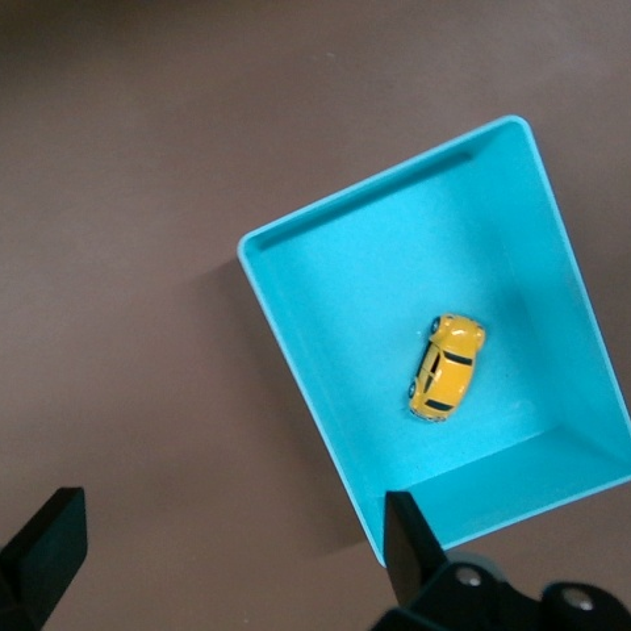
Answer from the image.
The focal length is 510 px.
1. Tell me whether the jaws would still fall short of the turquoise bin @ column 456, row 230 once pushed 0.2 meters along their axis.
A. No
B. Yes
B. Yes
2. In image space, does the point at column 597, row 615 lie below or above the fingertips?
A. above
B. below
B. below
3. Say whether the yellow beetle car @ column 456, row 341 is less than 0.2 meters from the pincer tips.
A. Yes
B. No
B. No
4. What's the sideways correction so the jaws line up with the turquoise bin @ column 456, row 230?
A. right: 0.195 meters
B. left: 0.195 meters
A. right: 0.195 meters
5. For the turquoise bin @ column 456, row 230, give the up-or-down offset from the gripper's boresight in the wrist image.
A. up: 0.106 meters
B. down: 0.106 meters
A. up: 0.106 meters
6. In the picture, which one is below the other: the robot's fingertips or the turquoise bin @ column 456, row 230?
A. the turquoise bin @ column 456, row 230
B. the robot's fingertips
B. the robot's fingertips
